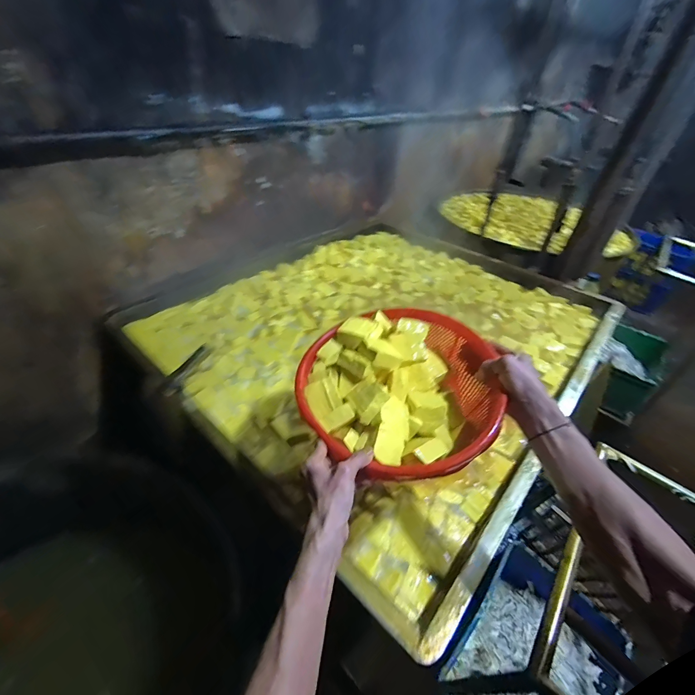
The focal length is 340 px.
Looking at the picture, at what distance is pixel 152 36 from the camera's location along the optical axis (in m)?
0.798

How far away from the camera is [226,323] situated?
1.080m

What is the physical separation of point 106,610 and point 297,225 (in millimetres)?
1210

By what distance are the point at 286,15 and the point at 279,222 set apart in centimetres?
56.9

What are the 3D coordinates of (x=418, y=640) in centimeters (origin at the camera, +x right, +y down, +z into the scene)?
(9.7, 39.6, 46.3)

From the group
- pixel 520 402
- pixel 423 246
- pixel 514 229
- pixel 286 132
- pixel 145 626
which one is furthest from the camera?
pixel 514 229

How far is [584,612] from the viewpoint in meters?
0.745

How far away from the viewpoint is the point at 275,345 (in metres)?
1.003

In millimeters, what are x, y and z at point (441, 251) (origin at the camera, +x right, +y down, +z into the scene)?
(410, -420, 1499)

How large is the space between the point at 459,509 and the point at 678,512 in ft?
1.764

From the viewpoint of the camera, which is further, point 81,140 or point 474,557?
point 81,140

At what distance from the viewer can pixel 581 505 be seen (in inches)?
15.88

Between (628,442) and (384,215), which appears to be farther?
(628,442)

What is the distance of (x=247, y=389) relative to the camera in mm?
843

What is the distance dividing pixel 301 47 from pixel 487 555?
1.403 meters

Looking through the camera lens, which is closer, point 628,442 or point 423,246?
point 423,246

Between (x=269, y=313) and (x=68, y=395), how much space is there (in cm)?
65.1

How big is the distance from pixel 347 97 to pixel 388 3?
0.321m

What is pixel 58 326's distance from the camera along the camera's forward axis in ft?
3.141

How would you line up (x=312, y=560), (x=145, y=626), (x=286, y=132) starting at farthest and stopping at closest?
(x=286, y=132)
(x=145, y=626)
(x=312, y=560)

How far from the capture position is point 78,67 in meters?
0.707

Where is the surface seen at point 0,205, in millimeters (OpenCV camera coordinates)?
(-726, -298, 717)

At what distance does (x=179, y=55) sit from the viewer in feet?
2.743
